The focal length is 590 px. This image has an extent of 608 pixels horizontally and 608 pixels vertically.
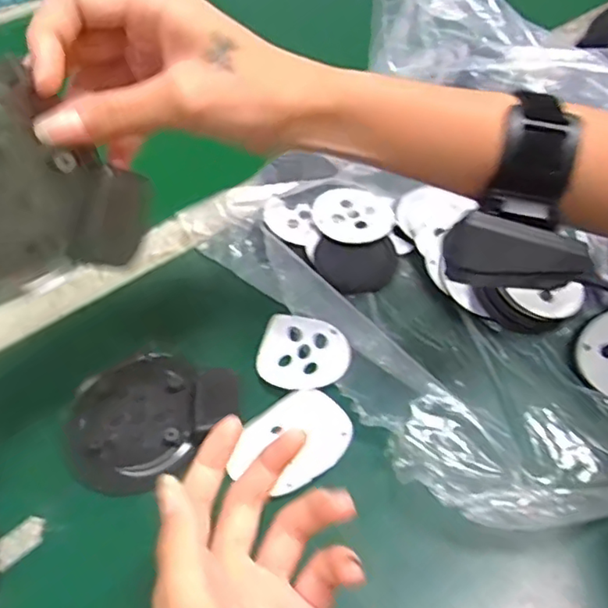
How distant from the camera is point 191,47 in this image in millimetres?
243

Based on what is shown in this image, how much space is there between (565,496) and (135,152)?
28.4 cm

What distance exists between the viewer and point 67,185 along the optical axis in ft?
0.839

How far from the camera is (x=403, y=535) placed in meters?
0.340

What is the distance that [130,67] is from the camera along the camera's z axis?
270 millimetres

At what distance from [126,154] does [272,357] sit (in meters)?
0.168

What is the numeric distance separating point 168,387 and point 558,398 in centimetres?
24.3

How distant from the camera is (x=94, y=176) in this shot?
26.1 cm

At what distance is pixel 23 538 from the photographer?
0.330m

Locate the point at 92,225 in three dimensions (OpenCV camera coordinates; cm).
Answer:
(-9.1, -3.5, 26.2)

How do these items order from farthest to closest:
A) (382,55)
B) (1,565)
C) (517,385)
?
(382,55) > (517,385) > (1,565)

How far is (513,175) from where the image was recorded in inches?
11.15

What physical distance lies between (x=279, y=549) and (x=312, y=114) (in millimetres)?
190

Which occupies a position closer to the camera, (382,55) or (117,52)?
(117,52)

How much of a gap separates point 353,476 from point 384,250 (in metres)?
0.171

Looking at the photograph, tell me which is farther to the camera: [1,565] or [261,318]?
[261,318]

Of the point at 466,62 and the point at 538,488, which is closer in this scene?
the point at 538,488

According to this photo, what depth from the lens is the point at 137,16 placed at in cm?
24.0

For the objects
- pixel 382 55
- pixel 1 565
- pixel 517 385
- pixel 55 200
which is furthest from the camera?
pixel 382 55

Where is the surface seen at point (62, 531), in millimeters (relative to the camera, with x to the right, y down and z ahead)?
(-130, 123, 333)

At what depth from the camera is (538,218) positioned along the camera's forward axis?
0.285 m

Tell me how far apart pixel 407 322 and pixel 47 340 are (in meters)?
0.244

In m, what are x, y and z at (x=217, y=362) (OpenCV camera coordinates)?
(-0.056, 0.038, 0.393)
